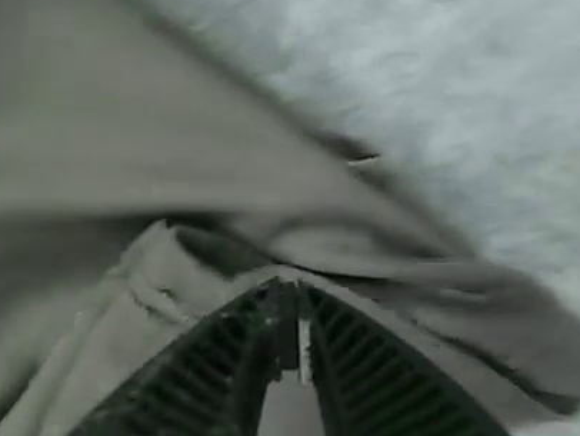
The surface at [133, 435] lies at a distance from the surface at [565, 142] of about 14 centimetres.
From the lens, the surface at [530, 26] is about 17 centimetres away.
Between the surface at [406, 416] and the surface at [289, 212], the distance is 9 centimetres.
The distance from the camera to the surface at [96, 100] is 17 centimetres.
